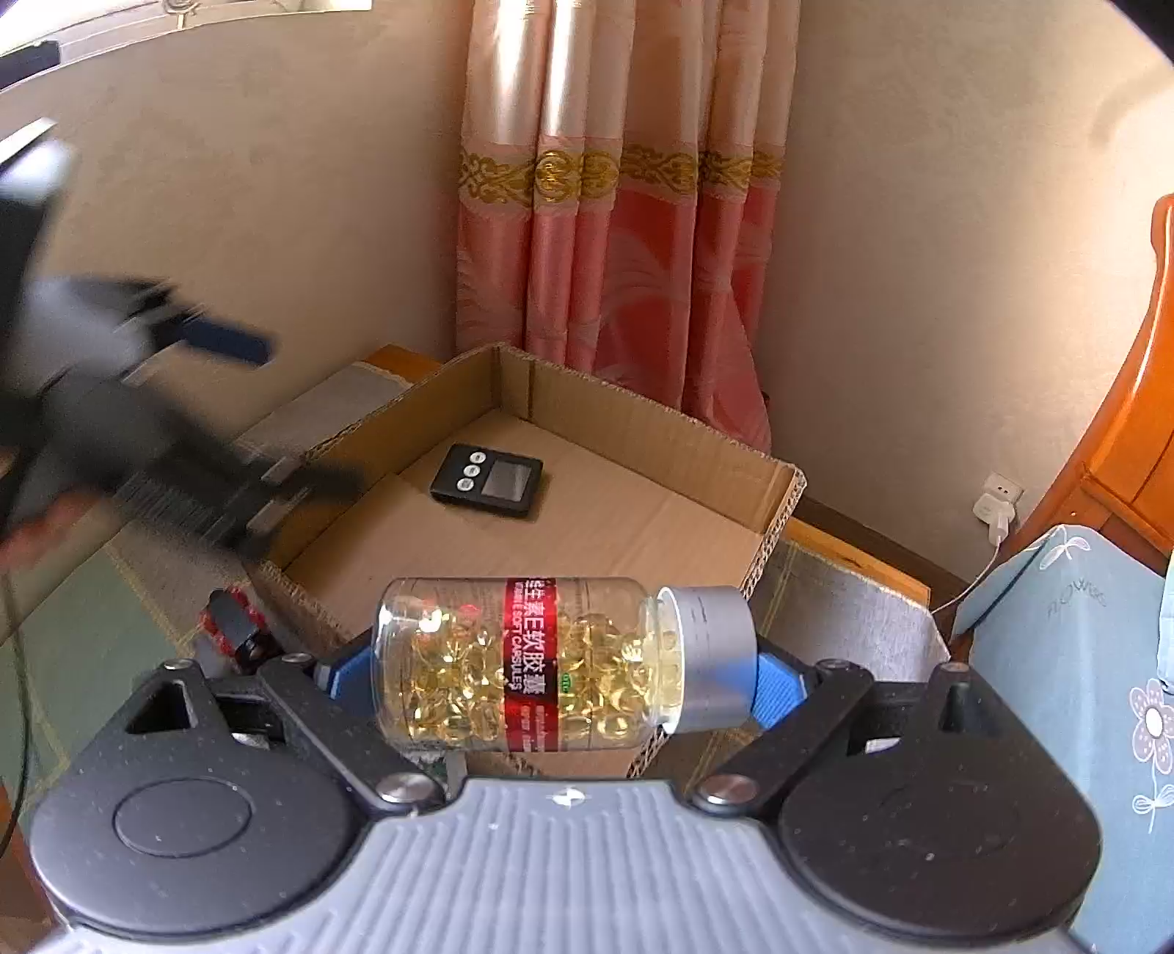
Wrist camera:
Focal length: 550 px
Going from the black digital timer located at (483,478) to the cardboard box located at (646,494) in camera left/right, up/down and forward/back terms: 4.6 inches to the right, 0.4 inches down and 0.8 inches forward.
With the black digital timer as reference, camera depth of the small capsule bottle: closer.
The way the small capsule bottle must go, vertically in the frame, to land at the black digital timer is up.
